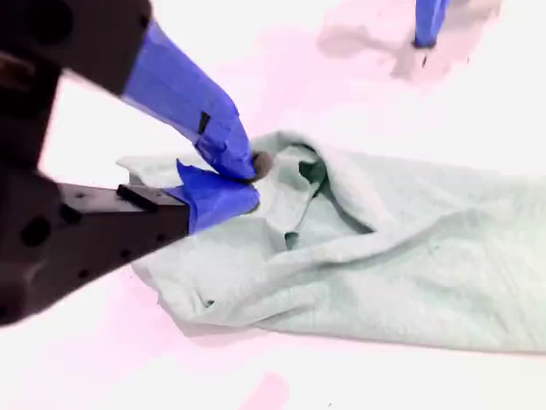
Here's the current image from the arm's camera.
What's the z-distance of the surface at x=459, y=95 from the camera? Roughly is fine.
About 22 centimeters
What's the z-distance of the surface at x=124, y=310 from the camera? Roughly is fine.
About 22 centimeters
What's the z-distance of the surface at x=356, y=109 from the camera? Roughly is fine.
About 24 centimeters
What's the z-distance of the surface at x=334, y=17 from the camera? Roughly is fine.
About 29 centimeters
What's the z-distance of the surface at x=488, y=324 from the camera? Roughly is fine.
About 15 centimeters
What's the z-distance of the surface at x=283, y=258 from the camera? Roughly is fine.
About 18 centimeters
